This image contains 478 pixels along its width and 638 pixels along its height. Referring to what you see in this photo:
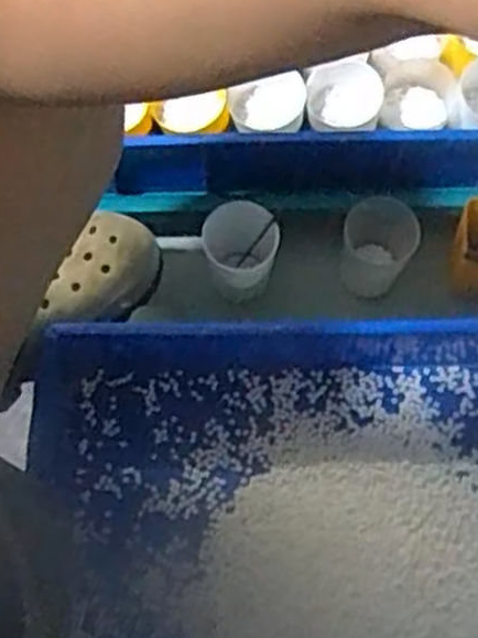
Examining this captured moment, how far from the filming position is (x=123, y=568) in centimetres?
69.8

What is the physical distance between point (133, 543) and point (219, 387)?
13.9 centimetres

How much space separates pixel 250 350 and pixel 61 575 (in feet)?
0.744

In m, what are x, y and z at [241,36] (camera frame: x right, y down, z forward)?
(0.001, -0.088, 0.270)

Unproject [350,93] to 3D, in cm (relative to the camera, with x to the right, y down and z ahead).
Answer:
(9.3, -18.8, 72.3)

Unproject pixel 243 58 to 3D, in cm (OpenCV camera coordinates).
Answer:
(0.2, -8.5, 28.3)

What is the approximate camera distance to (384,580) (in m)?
0.673

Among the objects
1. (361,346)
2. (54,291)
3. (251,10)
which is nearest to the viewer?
(251,10)

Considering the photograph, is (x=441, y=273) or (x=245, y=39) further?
(x=441, y=273)

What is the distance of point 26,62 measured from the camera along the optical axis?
0.304 m

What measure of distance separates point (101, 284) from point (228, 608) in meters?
0.263

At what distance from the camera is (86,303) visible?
2.223 feet

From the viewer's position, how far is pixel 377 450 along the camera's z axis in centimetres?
71.8

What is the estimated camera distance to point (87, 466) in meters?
0.715

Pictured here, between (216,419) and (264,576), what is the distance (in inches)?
4.94

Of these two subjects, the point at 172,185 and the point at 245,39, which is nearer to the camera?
the point at 245,39

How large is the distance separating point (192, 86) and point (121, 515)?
0.475 metres

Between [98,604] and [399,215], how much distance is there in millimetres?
391

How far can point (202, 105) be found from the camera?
67.6 centimetres

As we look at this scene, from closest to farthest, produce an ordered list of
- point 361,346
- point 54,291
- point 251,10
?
point 251,10 → point 54,291 → point 361,346

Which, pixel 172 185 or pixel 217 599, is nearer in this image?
pixel 217 599

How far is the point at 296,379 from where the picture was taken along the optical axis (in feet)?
2.405

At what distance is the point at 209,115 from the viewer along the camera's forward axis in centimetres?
68.6
